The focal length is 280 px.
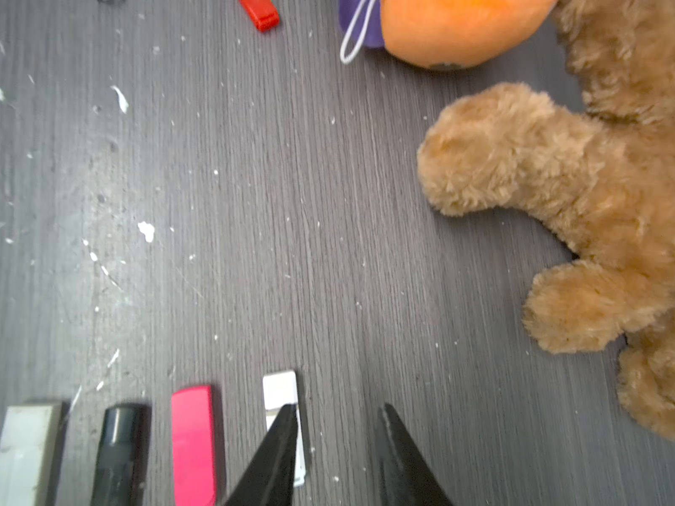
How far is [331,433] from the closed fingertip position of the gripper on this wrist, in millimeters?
86

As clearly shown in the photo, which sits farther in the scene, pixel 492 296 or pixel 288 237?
pixel 492 296

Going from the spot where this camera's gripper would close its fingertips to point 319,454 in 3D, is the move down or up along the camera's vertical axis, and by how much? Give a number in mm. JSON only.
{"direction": "down", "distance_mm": 57}

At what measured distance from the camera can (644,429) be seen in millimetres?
213

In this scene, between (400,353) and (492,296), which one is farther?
(492,296)

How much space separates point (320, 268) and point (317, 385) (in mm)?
65

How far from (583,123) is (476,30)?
76 mm

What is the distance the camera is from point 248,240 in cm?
17.4

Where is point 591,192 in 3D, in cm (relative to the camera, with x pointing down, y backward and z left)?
(-3.4, -16.8, -15.3)

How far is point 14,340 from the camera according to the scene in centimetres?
14.4

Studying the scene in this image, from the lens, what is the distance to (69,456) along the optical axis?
0.464ft

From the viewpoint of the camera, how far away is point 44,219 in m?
0.155

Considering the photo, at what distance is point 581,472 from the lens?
197mm

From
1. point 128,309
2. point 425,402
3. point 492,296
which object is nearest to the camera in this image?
point 128,309

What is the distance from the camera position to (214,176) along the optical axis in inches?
6.93

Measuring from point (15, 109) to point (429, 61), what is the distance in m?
0.240

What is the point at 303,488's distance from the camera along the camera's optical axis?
15.9cm

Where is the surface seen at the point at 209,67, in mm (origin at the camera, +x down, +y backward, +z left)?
(-112, -186, 83)

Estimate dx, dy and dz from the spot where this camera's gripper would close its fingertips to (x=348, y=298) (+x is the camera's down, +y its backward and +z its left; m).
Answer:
(-0.024, -0.086, -0.004)

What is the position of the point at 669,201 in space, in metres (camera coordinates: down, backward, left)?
(-0.027, -0.154, -0.185)

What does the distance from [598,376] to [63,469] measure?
1.115 feet

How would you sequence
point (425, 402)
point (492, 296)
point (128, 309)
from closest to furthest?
point (128, 309)
point (425, 402)
point (492, 296)

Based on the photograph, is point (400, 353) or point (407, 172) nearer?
point (400, 353)

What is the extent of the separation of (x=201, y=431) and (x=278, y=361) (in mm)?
49

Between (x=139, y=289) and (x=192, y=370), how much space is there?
51mm

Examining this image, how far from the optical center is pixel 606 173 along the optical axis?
6.29 inches

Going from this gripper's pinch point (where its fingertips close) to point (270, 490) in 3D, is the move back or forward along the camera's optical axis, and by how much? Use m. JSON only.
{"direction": "back", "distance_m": 0.034}
